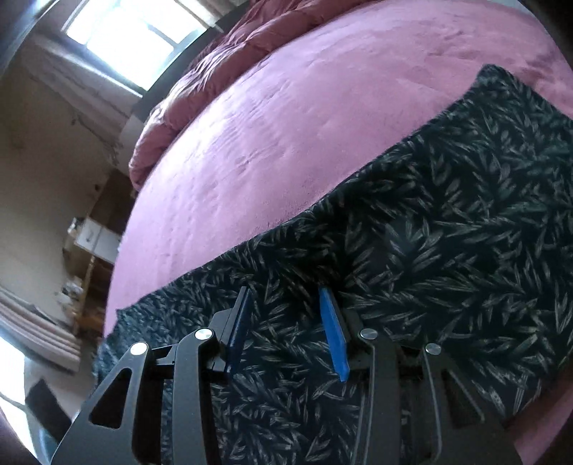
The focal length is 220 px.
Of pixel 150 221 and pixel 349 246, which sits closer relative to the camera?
pixel 349 246

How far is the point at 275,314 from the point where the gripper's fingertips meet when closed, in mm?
12

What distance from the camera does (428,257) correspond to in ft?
0.308

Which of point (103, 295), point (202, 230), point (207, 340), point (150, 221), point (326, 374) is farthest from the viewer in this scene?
point (103, 295)

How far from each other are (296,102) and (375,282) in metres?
0.255

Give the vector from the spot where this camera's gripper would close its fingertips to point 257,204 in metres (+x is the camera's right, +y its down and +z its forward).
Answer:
(-0.028, -0.071, 0.067)

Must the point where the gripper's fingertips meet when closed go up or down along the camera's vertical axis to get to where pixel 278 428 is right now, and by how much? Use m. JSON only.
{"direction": "down", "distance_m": 0.073}

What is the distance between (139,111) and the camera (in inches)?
50.00

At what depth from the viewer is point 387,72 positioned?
0.579 feet

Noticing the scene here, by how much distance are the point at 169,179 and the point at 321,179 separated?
0.473 m

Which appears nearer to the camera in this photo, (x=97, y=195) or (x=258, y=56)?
(x=258, y=56)

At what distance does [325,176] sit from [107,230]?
1.841 meters

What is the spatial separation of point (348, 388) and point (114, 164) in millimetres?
2295

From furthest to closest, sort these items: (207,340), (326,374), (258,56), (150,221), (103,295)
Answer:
(103,295) → (258,56) → (150,221) → (326,374) → (207,340)

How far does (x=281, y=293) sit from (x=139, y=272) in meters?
0.355

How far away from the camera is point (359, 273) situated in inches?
4.49

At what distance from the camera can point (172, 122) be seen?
0.821m

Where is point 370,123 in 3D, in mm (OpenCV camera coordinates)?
(68, -99, 158)

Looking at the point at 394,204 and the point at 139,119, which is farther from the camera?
the point at 139,119

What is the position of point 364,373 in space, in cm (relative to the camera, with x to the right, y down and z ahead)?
(2.6, 4.4, 6.4)

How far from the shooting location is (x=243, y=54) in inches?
27.42

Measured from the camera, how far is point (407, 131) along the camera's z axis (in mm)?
130

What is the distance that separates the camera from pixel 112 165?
1.511 m

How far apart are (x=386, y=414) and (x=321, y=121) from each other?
230 millimetres

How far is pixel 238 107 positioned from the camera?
0.415 m

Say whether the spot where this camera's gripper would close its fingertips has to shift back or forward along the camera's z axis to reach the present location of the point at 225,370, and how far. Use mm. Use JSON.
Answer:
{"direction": "back", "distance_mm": 63}

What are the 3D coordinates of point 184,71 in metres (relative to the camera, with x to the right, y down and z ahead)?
(-0.755, -1.250, 1.145)
